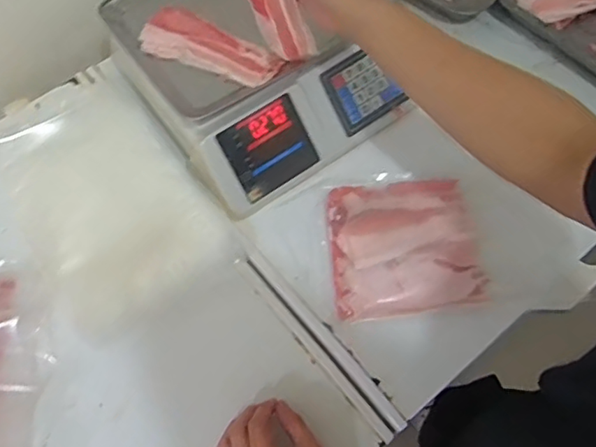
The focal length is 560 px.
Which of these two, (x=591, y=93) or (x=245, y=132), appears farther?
(x=591, y=93)

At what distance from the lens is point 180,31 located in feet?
2.300

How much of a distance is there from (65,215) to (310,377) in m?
0.367

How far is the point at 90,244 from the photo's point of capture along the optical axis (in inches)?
26.57

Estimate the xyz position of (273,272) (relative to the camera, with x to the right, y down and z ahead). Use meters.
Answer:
(-0.030, 0.060, 0.672)

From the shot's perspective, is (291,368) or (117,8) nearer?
(291,368)

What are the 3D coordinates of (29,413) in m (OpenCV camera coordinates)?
(-0.287, 0.204, 0.582)

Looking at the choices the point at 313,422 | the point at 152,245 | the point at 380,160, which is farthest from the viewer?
the point at 380,160

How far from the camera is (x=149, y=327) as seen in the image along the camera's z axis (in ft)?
2.097

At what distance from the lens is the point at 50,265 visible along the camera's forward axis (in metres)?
0.660

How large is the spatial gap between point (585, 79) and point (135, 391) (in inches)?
28.54

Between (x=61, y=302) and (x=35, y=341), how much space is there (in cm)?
5.1

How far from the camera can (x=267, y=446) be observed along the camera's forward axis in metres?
0.528

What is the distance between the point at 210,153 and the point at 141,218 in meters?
0.122

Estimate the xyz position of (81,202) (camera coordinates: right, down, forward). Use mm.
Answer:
(-278, -27, 700)

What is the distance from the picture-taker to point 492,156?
1.774ft

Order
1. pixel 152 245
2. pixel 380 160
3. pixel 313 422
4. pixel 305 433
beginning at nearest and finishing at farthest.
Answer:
pixel 305 433, pixel 313 422, pixel 152 245, pixel 380 160

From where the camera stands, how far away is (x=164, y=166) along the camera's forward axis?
0.708 m

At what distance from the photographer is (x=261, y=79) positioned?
0.660m

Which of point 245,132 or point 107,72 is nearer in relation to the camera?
point 245,132

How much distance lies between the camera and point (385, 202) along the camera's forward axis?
27.89 inches

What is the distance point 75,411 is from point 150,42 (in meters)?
0.448

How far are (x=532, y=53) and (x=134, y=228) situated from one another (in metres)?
0.615
